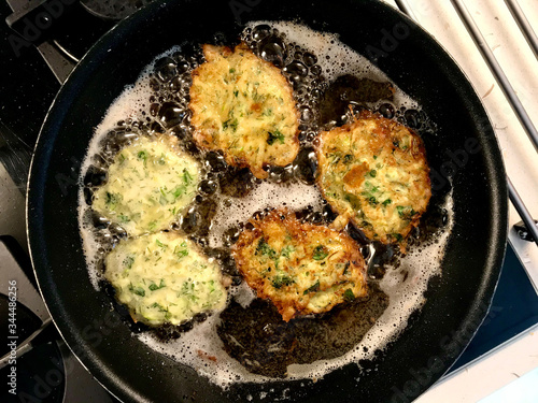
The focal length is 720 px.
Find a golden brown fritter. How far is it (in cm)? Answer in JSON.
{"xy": [374, 176], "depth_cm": 41.5}
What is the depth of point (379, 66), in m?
0.422
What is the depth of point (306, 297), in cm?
42.1
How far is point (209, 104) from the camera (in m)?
0.420
